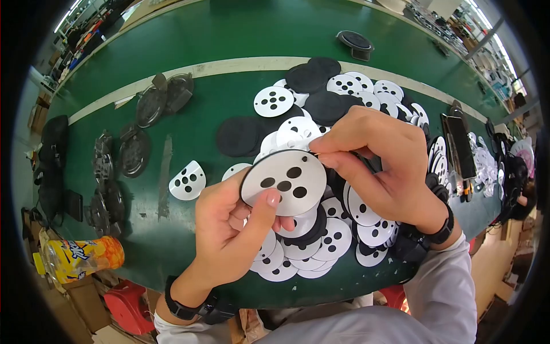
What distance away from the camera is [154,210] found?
0.743 ft

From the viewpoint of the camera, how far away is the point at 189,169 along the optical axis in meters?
0.23

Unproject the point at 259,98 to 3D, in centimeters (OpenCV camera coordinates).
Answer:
(-3.4, -11.2, 26.4)

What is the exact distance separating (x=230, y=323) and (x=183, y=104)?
634mm

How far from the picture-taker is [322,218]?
0.20 m

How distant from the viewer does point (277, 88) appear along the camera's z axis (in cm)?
26.6

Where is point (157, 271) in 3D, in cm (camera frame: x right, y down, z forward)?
(-20.7, 17.3, 20.7)

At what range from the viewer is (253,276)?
0.709 ft

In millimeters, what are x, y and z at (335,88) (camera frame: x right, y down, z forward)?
(94, -137, 269)

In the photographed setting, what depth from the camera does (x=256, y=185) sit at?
0.12m

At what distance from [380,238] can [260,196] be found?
0.18 m

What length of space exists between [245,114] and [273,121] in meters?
0.04

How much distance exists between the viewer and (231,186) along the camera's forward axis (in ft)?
0.37

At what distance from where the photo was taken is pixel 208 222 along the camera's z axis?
0.352ft

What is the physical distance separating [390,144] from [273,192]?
0.08 m

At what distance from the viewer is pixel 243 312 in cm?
42.8

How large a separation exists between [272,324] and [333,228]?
0.29 meters
